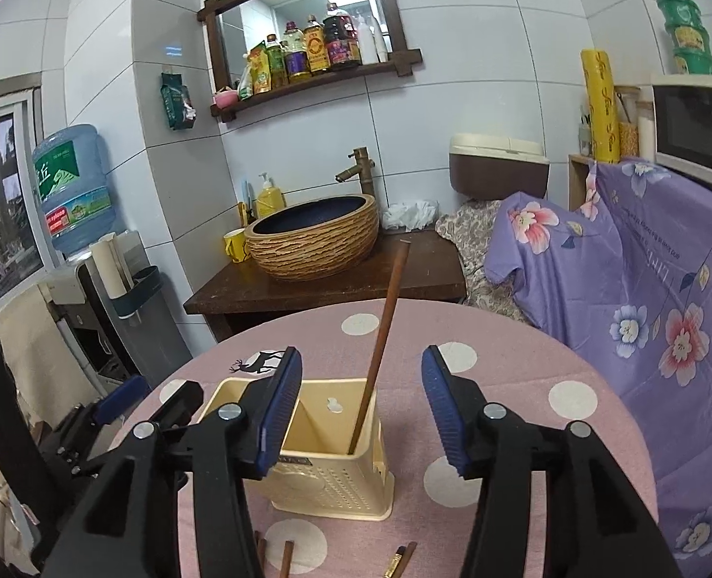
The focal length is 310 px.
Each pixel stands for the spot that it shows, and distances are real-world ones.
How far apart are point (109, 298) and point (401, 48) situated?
3.855 feet

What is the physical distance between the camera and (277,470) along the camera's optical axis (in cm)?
20.0

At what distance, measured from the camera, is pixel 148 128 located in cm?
65.1

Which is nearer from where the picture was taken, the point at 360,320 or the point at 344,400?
the point at 344,400

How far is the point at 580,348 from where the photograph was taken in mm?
499

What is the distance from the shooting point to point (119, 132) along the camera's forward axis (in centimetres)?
63.6

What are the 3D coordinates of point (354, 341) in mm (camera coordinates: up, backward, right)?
(-91, -522, -3)

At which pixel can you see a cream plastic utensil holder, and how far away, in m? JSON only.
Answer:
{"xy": [331, 486], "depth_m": 0.203}

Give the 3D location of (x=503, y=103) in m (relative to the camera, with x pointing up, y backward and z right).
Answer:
(0.611, -0.783, 0.490)

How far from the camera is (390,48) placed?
0.75 metres

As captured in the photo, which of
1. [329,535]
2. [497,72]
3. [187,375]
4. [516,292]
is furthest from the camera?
[497,72]

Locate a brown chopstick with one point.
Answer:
[381,347]

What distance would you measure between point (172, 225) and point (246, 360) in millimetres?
548

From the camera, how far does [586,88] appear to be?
0.66m

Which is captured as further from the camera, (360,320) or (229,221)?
(229,221)

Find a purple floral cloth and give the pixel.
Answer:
[658,273]

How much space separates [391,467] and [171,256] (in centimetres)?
86.3

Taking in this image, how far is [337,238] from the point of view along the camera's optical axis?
707 mm

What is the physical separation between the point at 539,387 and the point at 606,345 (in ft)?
1.30

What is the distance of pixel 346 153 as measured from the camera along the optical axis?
3.193ft
